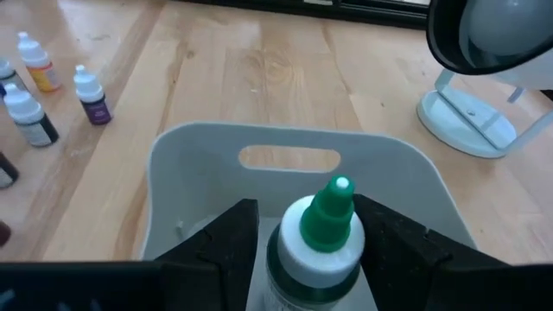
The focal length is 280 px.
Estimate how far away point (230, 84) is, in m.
0.300
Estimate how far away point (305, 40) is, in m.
0.395
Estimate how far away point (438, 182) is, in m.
0.131
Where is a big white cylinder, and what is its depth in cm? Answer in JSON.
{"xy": [492, 34], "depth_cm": 21.5}
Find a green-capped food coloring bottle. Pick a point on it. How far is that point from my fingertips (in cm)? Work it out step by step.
Where the fingertips would meet: at (305, 204), depth ~ 10.9 cm
Green-capped food coloring bottle: at (320, 233), depth ~ 7.6 cm
Ahead = object depth - fingertip depth = 7.6 - 10.9 = -3.3 cm
Right of the fingertips ~ 0.1 cm
Down from the fingertips ~ 0.2 cm
Distance = sqrt(ahead**2 + right**2 + down**2) = sqrt((-3.3)**2 + 0.1**2 + 0.2**2) = 3.3 cm
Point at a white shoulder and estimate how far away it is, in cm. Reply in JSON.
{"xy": [289, 250], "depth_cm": 7.9}
